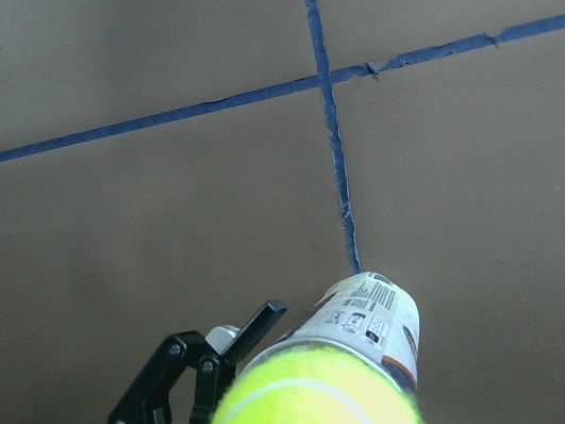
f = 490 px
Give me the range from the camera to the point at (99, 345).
47.3cm.
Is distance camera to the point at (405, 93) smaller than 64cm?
Yep.
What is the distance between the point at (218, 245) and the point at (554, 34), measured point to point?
31.1cm.
